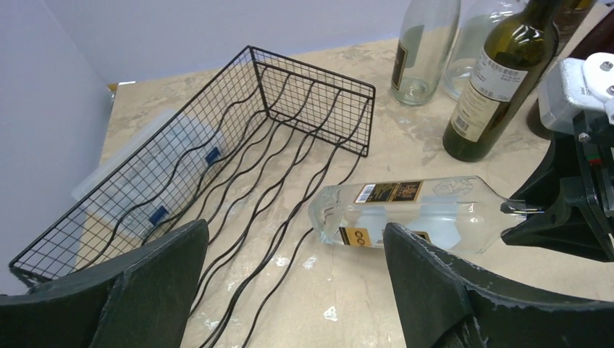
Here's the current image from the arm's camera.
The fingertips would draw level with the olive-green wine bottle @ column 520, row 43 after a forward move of 9.8 in.
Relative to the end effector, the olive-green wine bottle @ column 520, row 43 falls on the right.
